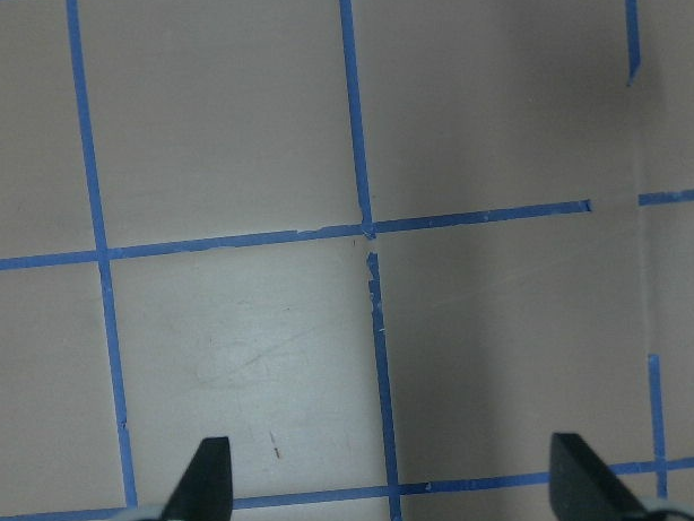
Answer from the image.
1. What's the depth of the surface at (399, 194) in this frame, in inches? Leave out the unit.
18.1
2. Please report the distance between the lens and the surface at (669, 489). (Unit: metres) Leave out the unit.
0.470
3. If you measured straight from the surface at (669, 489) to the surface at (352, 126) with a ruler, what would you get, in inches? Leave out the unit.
17.0
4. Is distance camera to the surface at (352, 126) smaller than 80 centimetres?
Yes.
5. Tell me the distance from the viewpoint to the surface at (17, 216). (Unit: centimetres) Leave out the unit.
46.8
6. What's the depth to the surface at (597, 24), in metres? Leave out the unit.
0.447
